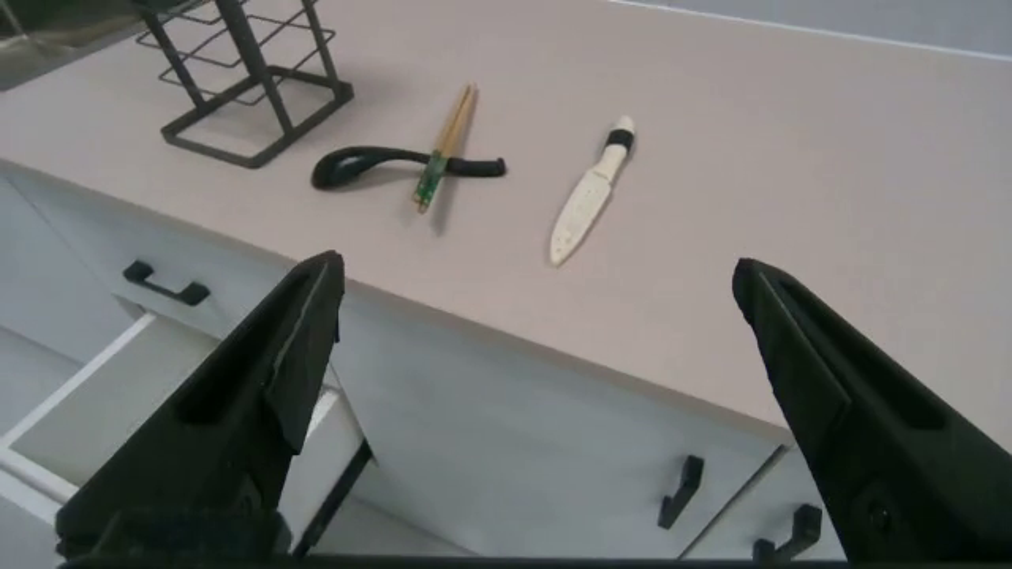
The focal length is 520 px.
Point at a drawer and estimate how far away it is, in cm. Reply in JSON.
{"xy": [532, 455], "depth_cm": 53.9}
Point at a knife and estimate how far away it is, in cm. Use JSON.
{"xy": [589, 198], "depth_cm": 46.5}
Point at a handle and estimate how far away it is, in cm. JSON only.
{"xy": [138, 271], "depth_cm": 55.9}
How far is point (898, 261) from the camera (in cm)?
43.8
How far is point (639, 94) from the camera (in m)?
0.642
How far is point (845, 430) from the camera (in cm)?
8.5
